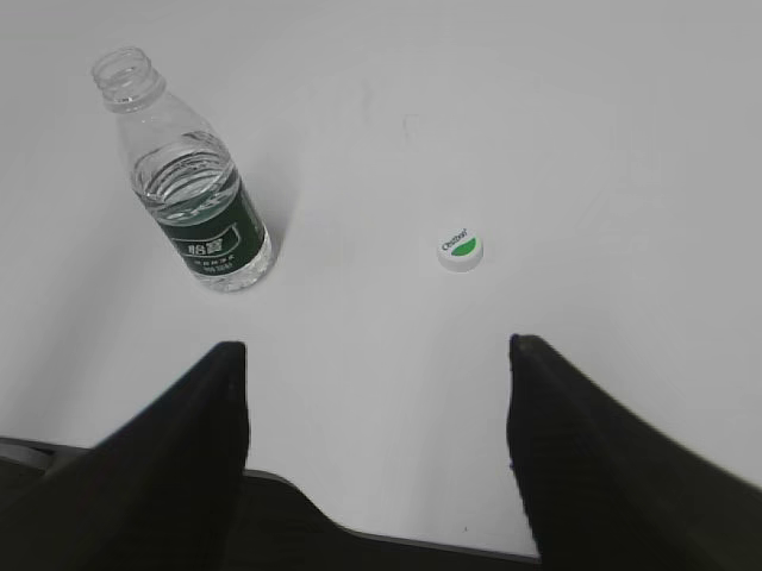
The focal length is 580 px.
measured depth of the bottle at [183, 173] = 32.4 cm
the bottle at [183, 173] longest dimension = 16.5 cm
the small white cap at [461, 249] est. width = 2.9 cm
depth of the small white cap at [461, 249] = 38.9 cm
